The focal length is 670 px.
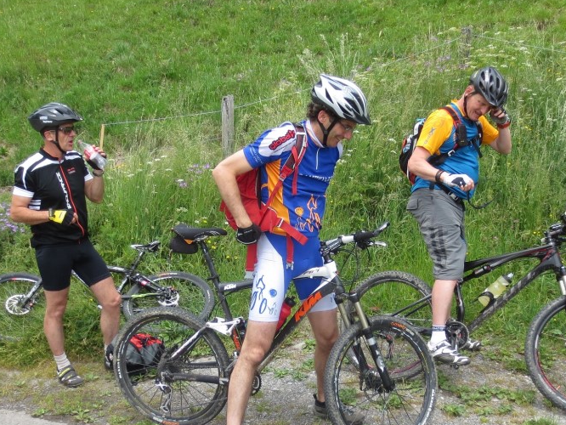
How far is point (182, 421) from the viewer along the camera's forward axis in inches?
176

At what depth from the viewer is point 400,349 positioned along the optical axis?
4175mm

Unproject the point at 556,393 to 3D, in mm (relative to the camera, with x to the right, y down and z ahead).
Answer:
(1836, 1219, 4365)

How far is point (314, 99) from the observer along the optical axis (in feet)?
12.1

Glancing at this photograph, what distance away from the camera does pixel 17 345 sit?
6.10 metres

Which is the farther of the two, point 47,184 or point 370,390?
point 47,184

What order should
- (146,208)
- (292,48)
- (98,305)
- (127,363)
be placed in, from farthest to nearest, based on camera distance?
(292,48)
(146,208)
(98,305)
(127,363)

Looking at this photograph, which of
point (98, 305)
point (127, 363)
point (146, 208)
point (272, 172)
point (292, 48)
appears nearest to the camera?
point (272, 172)

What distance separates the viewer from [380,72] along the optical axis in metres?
8.45

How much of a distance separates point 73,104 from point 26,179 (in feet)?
30.2

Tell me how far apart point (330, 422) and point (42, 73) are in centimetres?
1310

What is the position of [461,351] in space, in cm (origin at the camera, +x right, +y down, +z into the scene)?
(135, 105, 496)

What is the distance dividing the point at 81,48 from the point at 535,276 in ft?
47.1

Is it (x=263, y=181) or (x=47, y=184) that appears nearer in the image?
(x=263, y=181)

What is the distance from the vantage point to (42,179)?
16.5 ft

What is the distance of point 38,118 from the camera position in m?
4.96

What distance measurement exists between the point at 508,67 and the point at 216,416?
558 centimetres

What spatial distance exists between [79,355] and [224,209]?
113 inches

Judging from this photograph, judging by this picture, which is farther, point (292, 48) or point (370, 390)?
point (292, 48)

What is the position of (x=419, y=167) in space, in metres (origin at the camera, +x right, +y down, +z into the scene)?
(0.92, -0.30, 4.46)

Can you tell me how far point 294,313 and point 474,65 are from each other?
5474 mm

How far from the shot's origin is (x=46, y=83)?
48.4 ft

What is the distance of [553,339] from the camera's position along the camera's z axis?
492 cm
